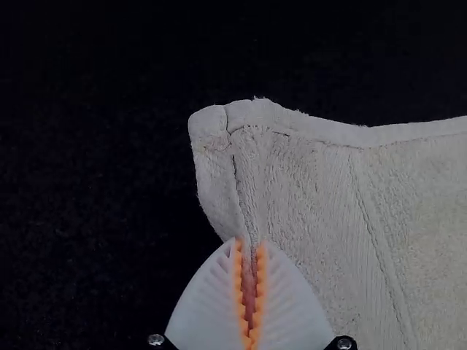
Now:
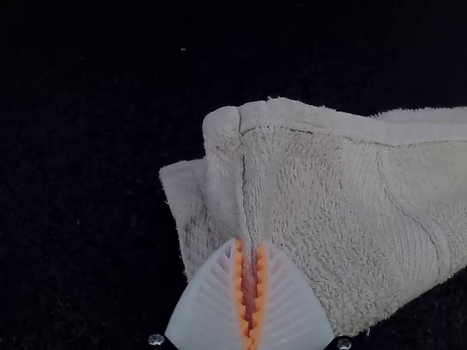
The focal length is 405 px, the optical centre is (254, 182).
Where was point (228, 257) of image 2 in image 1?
moved
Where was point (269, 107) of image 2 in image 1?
moved
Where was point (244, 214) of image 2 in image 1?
moved
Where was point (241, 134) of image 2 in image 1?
moved
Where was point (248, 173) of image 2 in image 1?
moved
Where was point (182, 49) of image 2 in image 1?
out of view
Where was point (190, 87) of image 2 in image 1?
out of view
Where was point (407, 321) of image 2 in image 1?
out of view
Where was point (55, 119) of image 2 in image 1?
out of view
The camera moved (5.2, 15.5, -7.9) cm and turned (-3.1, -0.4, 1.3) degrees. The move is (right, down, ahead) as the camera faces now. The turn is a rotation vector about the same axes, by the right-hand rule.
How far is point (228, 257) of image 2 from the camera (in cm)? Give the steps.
In image 1: it moved, so can't triangulate
Estimated depth ≈ 11.8 cm
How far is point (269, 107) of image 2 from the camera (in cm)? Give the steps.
In image 1: it moved, so can't triangulate
Estimated depth ≈ 15.3 cm
